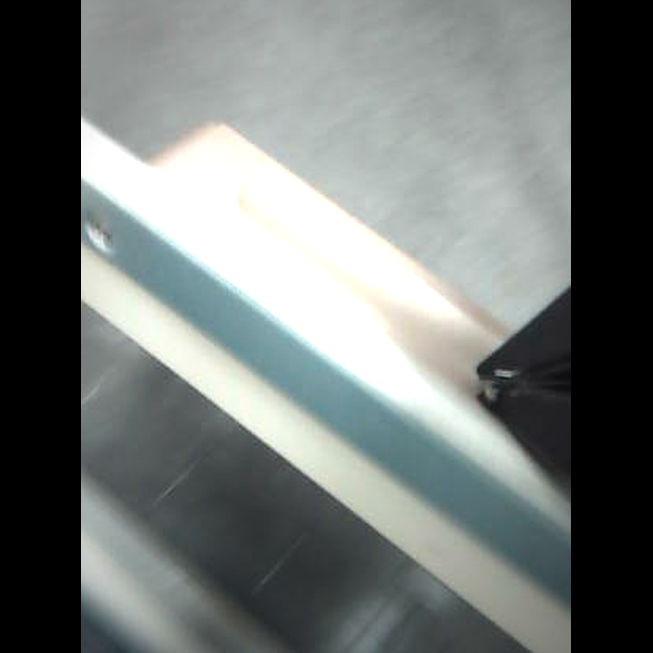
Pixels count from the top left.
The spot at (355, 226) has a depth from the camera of 13.9 centimetres.
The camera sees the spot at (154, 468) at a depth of 27.5 centimetres.
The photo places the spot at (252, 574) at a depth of 26.6 centimetres.
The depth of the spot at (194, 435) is 27.2 centimetres.
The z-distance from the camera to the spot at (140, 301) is 12.3 centimetres.
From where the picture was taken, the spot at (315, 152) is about 26.8 centimetres away.
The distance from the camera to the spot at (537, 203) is 25.1 centimetres.
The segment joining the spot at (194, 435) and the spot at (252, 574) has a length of 5.7 centimetres.
